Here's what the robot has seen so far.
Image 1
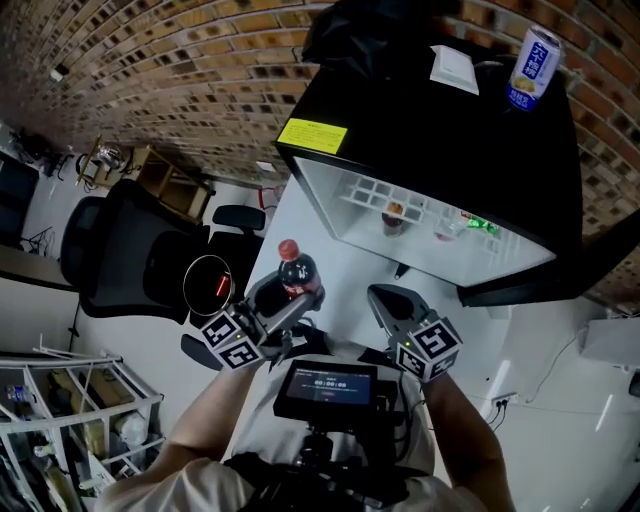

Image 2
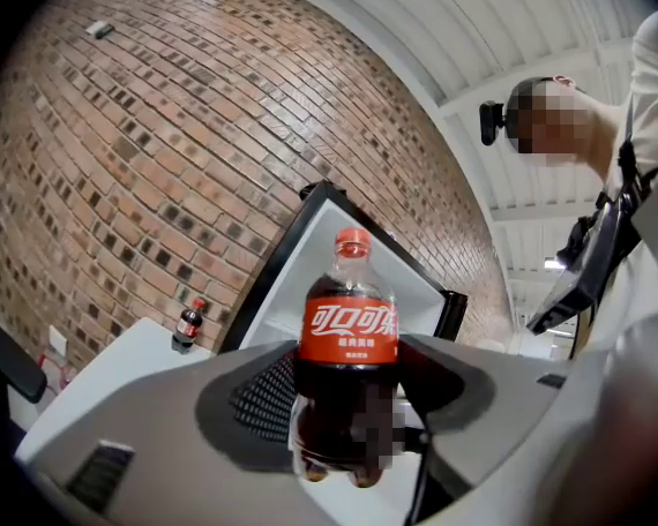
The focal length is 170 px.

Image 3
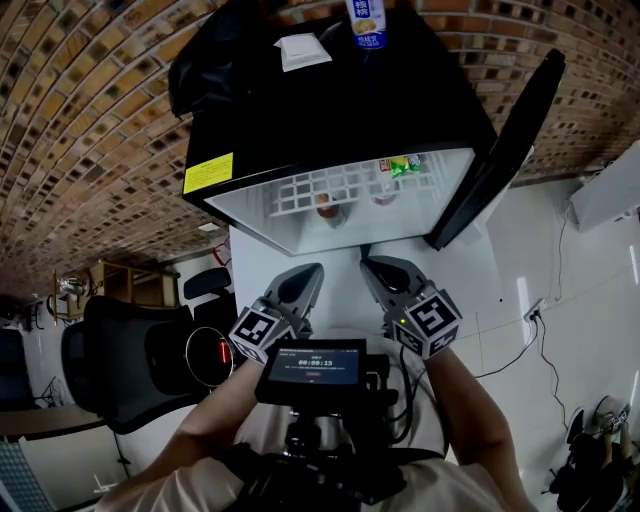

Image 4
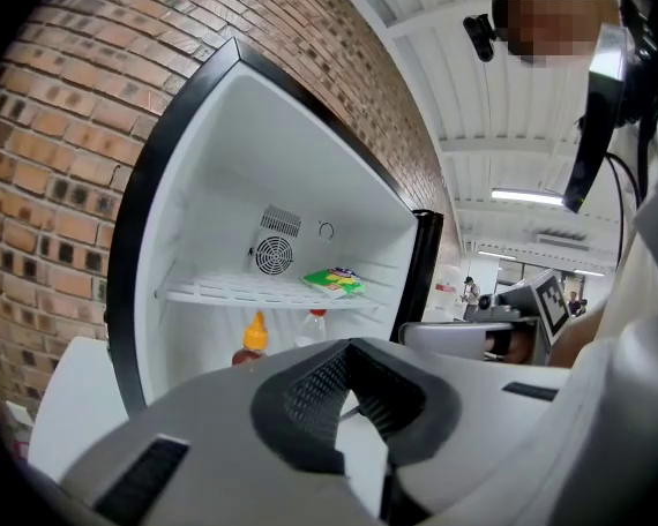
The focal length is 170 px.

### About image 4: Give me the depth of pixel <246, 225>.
~11.9 inches

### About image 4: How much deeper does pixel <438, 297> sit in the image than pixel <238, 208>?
~44.6 inches

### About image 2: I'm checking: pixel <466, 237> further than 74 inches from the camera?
nope

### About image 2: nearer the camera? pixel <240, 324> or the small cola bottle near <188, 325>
pixel <240, 324>

